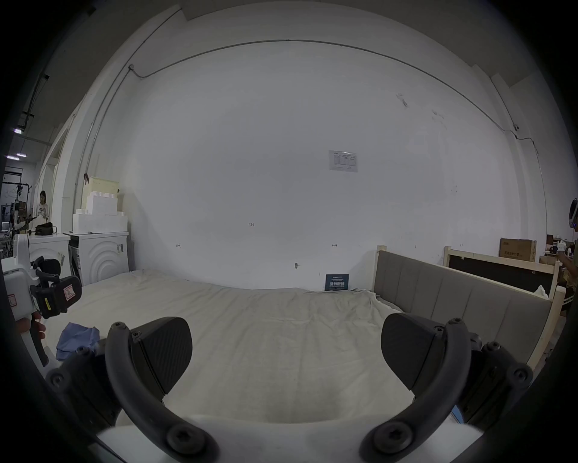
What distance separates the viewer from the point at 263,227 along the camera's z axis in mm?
1216

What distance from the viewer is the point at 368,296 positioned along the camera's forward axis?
0.970 metres

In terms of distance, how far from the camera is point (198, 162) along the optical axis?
1.216 m

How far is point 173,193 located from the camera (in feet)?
4.031

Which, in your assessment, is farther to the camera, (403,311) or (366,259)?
(366,259)

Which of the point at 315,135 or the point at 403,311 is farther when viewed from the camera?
the point at 315,135

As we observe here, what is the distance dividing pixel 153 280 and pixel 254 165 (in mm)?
1181

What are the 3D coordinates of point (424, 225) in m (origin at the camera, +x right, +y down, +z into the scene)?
(1.173, -0.052, 1.182)

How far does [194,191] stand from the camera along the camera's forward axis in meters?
1.222

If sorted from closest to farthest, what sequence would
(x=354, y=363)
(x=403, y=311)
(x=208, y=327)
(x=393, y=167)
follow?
(x=354, y=363), (x=208, y=327), (x=403, y=311), (x=393, y=167)

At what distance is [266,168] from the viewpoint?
1205 millimetres

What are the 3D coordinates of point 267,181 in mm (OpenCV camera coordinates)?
(-157, -372, 1207)

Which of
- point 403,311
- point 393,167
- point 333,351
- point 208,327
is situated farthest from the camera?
point 393,167

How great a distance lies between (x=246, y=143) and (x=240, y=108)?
0.391m

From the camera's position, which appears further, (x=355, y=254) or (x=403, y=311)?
(x=355, y=254)

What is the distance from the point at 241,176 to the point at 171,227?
0.744 meters

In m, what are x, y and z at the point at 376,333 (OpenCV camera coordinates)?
(0.367, 0.428, 0.577)

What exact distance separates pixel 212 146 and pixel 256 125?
396 millimetres

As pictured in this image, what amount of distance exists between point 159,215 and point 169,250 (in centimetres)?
33.0

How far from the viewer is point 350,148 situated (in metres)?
1.186

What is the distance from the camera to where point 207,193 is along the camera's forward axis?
4.002 ft

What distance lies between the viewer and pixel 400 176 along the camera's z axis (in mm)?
1178

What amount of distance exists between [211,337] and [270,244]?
2.509 feet
